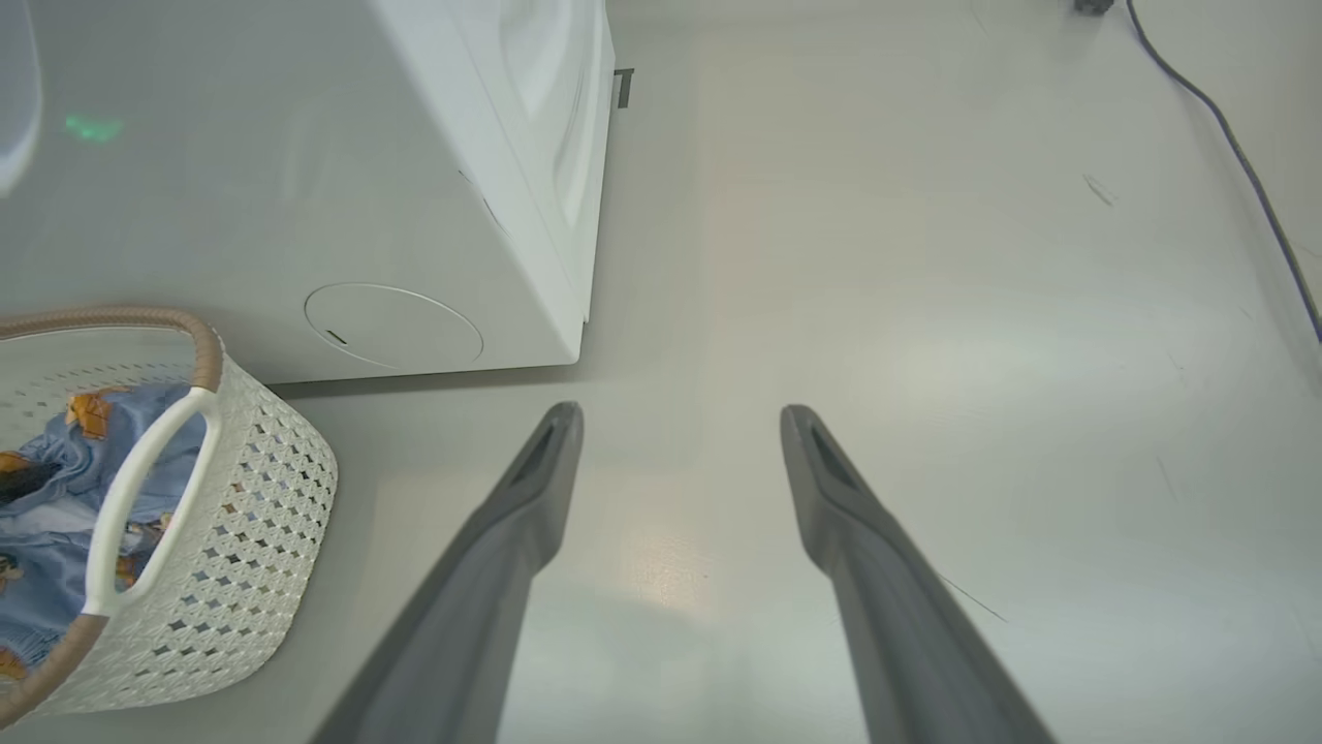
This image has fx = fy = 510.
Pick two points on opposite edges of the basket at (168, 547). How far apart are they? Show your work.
Real span: about 22.9 cm
Edges: (168, 309), (168, 701)
Span in the image = 701 - 309 = 392 px
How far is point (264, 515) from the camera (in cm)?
31.1
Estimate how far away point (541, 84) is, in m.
0.341
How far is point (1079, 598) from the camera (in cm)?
28.9
